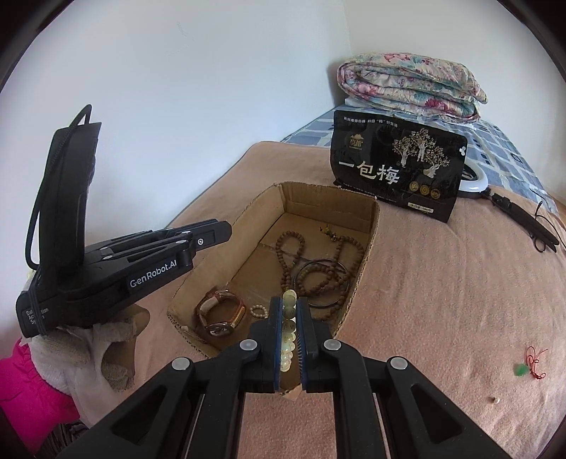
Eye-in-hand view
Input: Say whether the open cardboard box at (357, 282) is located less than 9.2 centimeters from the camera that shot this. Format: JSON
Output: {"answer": false}
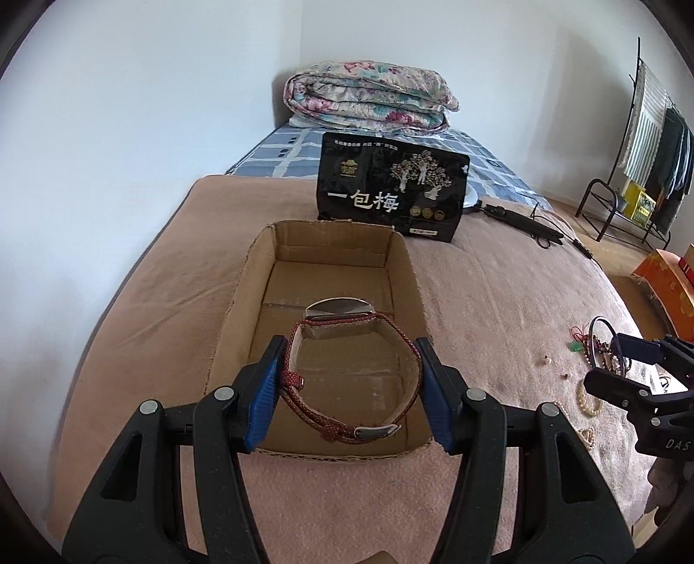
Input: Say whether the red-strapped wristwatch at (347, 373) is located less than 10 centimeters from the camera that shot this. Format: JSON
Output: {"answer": false}
